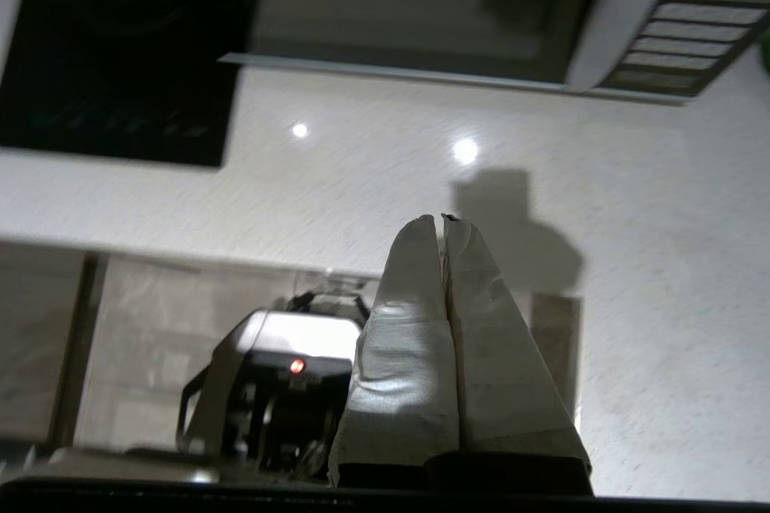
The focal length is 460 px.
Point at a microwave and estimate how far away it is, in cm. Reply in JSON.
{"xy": [622, 48], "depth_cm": 34.8}
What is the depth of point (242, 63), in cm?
52.3
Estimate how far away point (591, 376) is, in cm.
44.4
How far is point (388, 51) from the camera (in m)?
0.44
